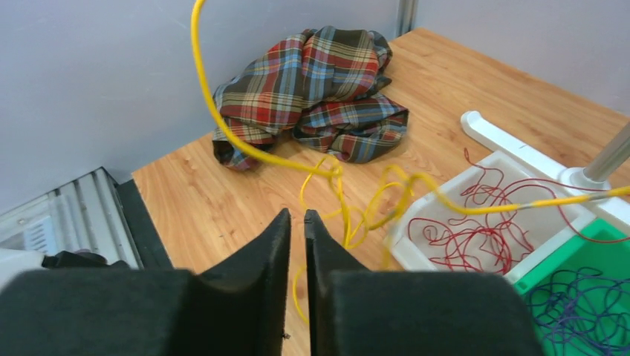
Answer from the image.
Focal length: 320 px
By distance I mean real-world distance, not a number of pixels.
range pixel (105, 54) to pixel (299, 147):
31.7 cm
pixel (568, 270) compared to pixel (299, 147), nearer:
pixel (568, 270)
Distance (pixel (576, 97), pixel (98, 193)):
83.3 cm
